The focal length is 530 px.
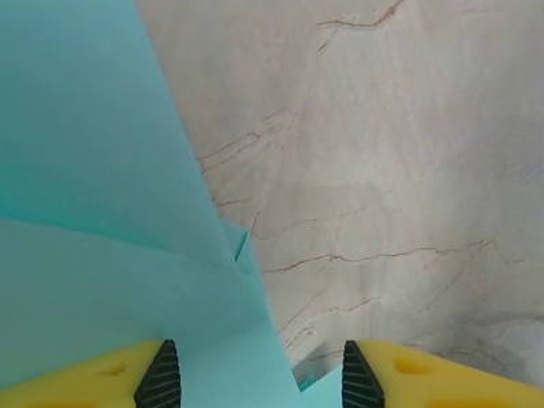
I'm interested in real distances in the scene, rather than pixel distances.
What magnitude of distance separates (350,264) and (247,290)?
0.106 ft

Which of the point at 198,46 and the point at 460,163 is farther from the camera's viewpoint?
the point at 460,163

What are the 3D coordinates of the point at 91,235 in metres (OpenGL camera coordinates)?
(-0.028, -0.005, -0.081)

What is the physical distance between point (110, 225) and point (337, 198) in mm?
54

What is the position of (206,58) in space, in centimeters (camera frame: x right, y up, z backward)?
(-1.1, 2.5, -9.0)

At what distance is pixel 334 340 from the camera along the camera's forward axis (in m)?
0.129

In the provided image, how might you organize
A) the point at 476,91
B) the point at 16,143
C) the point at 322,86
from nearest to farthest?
1. the point at 16,143
2. the point at 322,86
3. the point at 476,91

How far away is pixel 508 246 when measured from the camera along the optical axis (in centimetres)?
18.3

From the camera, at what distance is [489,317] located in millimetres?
183

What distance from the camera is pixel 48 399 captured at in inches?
2.79

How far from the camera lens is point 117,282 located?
8.6 cm

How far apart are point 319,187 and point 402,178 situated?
0.098ft

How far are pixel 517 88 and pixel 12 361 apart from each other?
157 millimetres

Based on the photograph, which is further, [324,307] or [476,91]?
[476,91]

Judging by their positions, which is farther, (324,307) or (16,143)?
(324,307)

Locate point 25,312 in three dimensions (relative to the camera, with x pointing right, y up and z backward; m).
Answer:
(-0.036, -0.016, -0.077)

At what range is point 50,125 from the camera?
73 mm

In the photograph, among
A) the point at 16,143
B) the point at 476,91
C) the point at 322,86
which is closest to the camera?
the point at 16,143

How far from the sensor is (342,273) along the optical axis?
4.95 inches

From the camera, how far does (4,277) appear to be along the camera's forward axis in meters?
0.074

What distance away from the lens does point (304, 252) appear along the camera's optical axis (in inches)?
4.55

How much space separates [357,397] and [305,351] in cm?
3.9
